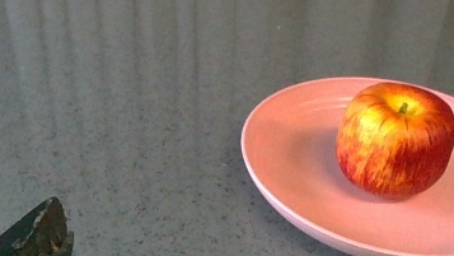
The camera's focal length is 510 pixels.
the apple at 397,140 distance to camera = 0.292 m
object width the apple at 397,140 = 0.067 m
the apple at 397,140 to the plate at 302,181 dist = 0.077 m
